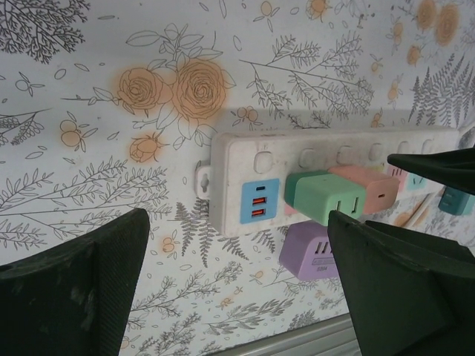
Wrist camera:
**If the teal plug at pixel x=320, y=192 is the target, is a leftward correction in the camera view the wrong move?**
yes

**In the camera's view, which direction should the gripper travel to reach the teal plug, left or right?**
right

